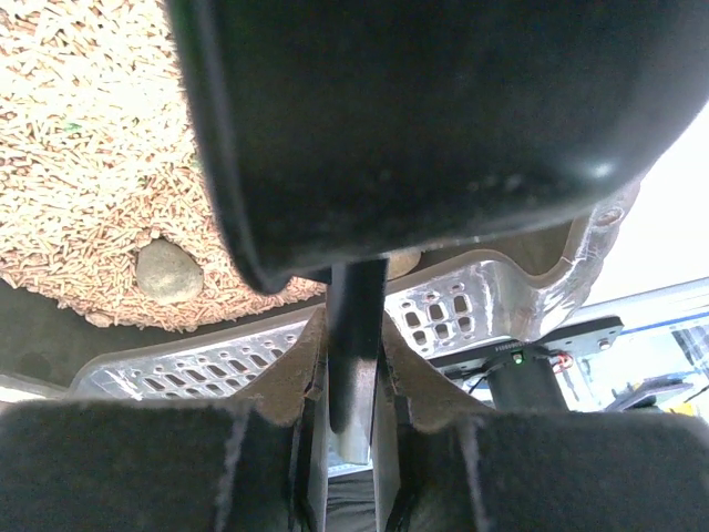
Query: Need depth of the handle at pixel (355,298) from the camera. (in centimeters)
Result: about 8.8 centimeters
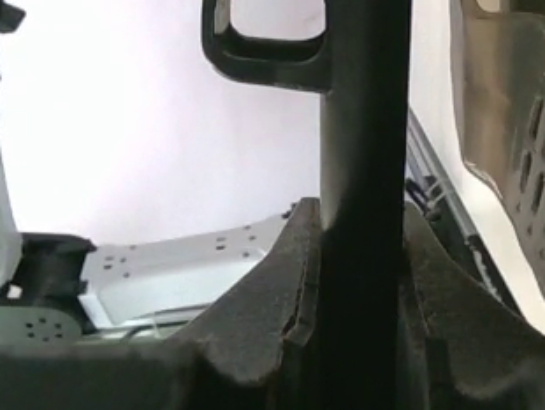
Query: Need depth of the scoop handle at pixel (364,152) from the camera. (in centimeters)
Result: about 9.4 centimeters
